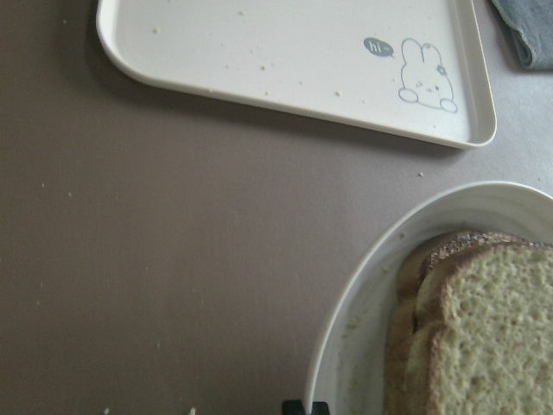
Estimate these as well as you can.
(1) How far does the camera sit from pixel [13, 335]? I need it in cm.
Solution: 18.2
(2) Estimate how far pixel [538, 159] lies from pixel [529, 99] in the physical scene. I need it in cm.
Solution: 6.4
(3) From the camera's point of view, is pixel [200, 162] or pixel [549, 39] farther away?
Solution: pixel [549, 39]
(4) So how far is pixel [549, 39] from pixel [475, 66]? I need it in cm.
Solution: 12.5
(5) how much deeper in the frame is pixel [529, 99] than pixel [8, 371]
I need it in cm.
Solution: 20.6
(6) Give the depth of pixel [538, 159] relative to the camera. I need it in cm.
Solution: 36.1
